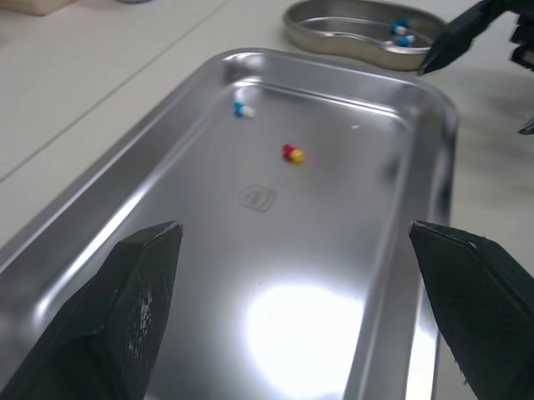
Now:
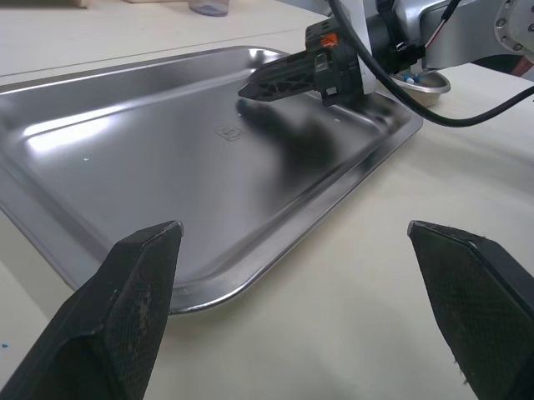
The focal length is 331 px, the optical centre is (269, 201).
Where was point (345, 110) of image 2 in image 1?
[358, 106]
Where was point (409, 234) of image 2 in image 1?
on the gripper
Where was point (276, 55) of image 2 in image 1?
[258, 55]
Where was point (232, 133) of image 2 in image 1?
[260, 198]
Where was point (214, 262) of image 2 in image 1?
out of view
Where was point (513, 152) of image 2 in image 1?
out of view
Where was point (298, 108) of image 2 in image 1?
[309, 125]
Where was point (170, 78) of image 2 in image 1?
[158, 144]
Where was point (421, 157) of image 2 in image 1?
[462, 145]
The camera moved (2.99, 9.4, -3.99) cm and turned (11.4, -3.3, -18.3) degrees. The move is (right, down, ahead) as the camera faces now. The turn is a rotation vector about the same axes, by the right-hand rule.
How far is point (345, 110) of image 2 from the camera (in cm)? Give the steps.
Match in image 1: (358, 106)
Lens distortion: small
With the camera's turn undone = (358, 106) rotated by (-11.4, 3.3, 18.3) degrees = (391, 207)
Disparity in y = 207 − 110 = 97 px
Pixels from centre = 207 − 201 = 6 px
Depth = (focal length × move down − pixels from centre × move ahead) / disparity = (331 × 9.4 − 6 × (-3.99)) / 97 = (3111.4 − (-23.94)) / 97 = 3135.34 / 97 = 32.3 cm
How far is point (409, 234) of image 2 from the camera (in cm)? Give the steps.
Match in image 1: it moves with the camera, so can't triangulate
Estimated depth ≈ 10.4 cm
